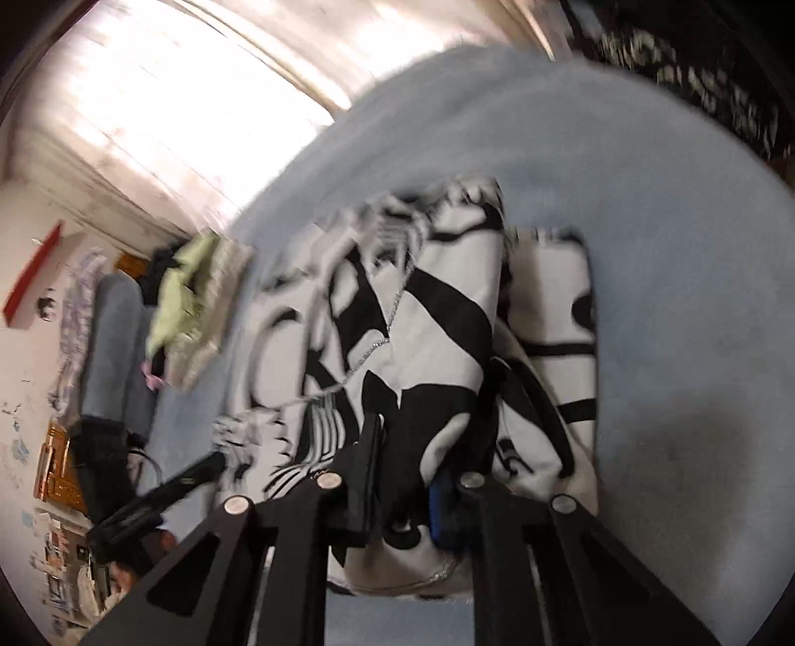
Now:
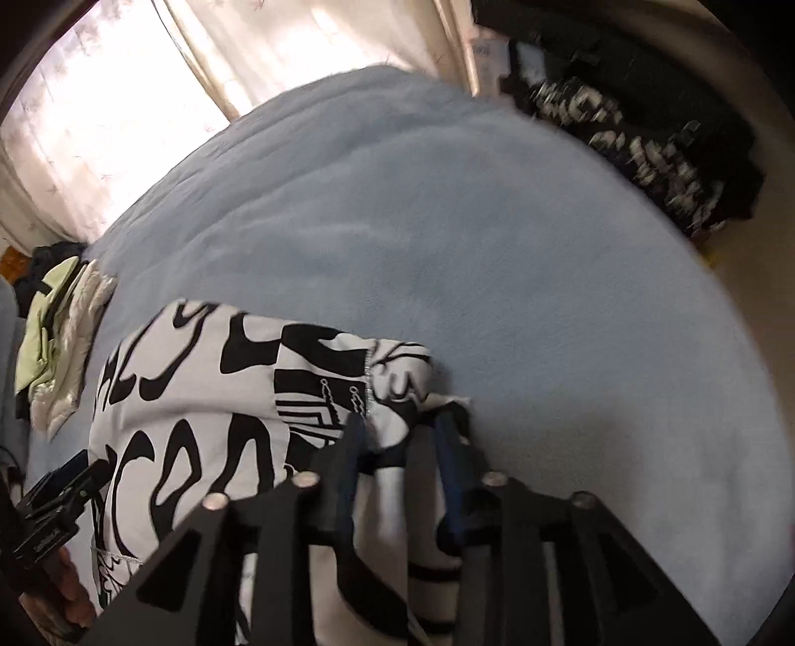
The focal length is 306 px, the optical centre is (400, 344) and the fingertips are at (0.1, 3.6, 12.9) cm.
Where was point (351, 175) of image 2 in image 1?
[464, 125]
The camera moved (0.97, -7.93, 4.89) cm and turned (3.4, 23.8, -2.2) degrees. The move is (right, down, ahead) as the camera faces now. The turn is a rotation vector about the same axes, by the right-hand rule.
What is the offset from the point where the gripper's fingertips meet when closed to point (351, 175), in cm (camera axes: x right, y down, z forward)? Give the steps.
Match in image 1: (464, 125)
Lens distortion: too large to triangulate
Estimated depth ≈ 27.2 cm
Right of the camera ≈ -5.0 cm
Down from the camera ≈ -17.0 cm
Offset = (right, down, depth) - fingertips = (-5.0, -17.0, 27.2) - (0.1, 3.6, 12.9) = (-5.1, -20.6, 14.3) cm
If I closed now, would that point be between the fingertips? no
